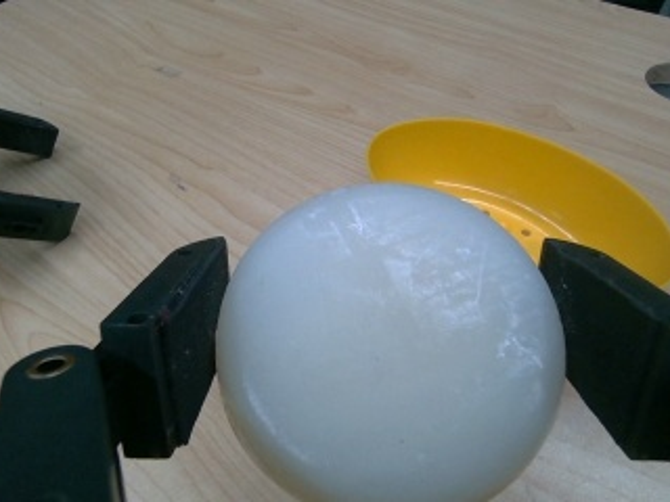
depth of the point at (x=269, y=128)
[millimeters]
Roughly 300 mm
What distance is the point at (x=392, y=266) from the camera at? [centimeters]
Roughly 7.9 cm
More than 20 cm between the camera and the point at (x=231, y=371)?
No
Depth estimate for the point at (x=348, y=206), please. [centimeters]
Roughly 8.6 cm
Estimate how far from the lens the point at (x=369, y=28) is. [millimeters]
Roughly 369 mm
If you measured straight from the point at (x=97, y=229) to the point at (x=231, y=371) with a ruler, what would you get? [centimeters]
Roughly 21.5 cm
